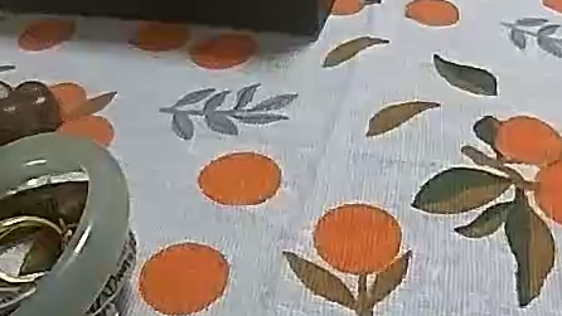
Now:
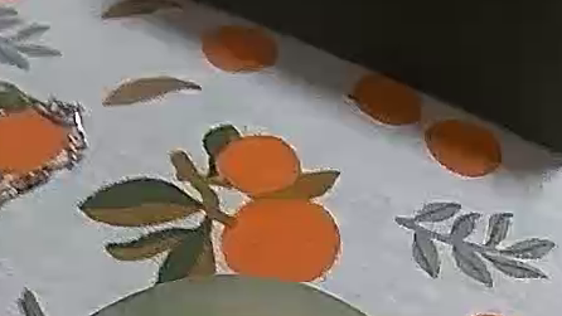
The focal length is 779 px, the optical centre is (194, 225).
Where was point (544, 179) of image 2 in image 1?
[293, 54]
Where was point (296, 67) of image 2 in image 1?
[90, 34]
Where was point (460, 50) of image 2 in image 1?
out of view
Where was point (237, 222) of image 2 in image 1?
hidden
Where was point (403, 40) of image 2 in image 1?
out of view
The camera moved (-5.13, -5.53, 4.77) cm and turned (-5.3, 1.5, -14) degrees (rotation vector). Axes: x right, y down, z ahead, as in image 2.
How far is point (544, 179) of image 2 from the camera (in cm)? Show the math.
Match in image 1: (293, 54)
Lens distortion: too large to triangulate
Depth ≈ 18.8 cm
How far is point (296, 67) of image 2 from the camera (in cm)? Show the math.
Match in image 1: (90, 34)
Lens distortion: too large to triangulate
Depth ≈ 20.8 cm
